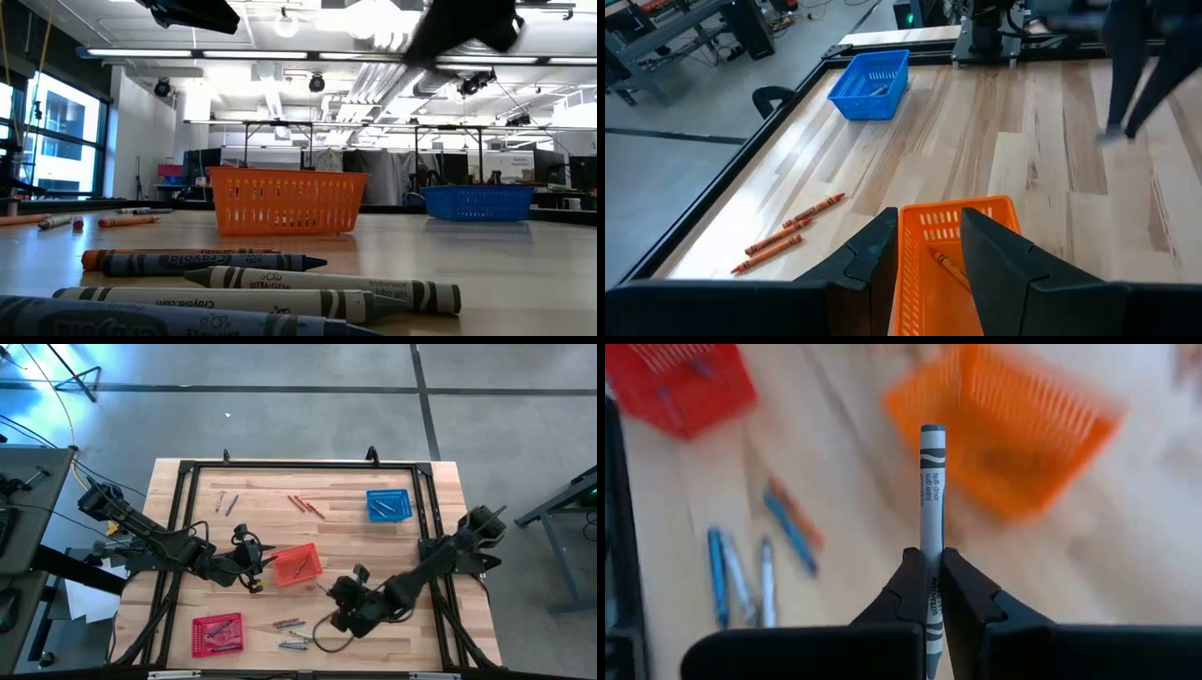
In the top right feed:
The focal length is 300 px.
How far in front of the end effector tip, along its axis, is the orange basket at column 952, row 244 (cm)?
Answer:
19.0
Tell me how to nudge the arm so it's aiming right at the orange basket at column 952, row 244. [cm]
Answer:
right by 4.1, down by 13.6
